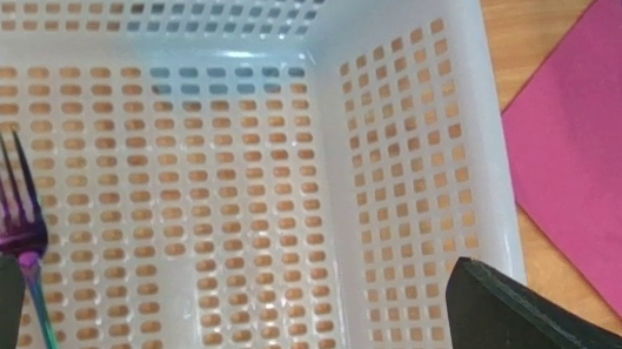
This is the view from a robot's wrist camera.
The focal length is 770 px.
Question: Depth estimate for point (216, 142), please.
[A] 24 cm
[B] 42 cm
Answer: B

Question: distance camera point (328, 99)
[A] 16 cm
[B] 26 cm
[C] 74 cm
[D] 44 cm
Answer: D

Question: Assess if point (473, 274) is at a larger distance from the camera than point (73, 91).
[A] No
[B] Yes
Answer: A

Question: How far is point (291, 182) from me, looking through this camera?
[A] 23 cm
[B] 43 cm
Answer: B

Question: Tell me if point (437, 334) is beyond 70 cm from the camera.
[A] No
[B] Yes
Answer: A

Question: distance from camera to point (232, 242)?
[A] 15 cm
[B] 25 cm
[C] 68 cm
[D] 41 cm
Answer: D

